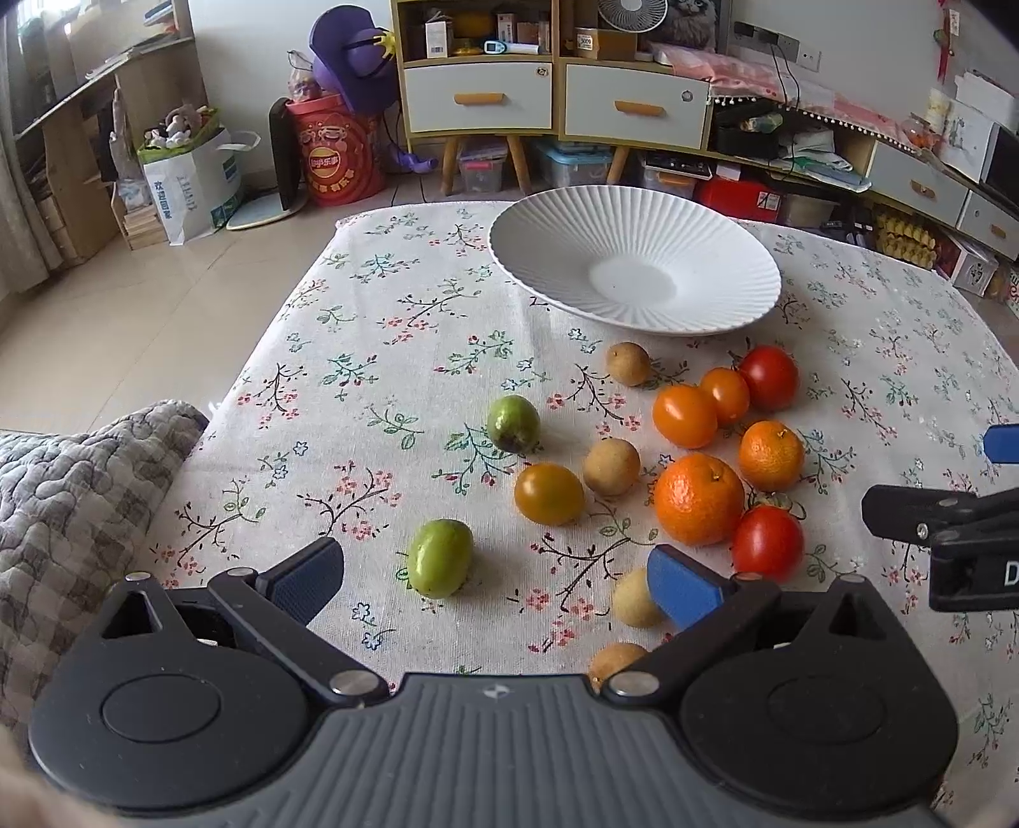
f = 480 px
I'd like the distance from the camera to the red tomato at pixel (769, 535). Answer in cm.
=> ~17 cm
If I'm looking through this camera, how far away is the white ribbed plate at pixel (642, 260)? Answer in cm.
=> ~34 cm
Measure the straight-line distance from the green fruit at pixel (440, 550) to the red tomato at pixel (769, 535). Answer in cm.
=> ~14 cm
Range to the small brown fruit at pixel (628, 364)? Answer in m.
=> ~0.26 m
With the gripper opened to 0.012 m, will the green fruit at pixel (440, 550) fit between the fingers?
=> nope
